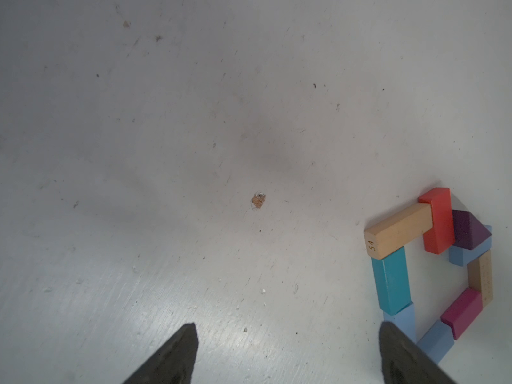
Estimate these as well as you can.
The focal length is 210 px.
The heart seen at x=398, y=230: nearer than 32 centimeters to the end effector's fingertips? (yes/no)
=> yes
